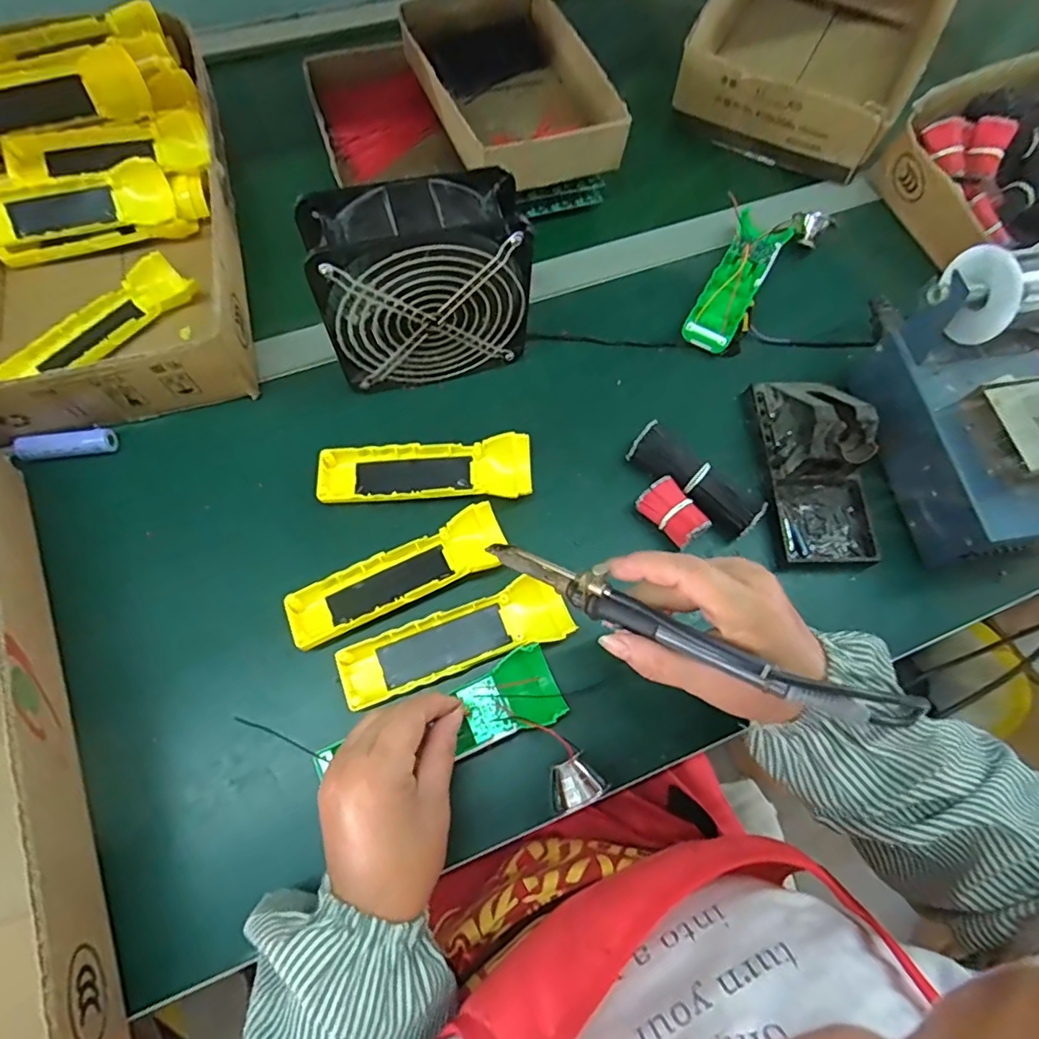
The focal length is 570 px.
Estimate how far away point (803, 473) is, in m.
0.409
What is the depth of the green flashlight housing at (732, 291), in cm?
52.4
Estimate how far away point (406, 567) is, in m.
0.402
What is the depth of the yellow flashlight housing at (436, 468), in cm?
44.2
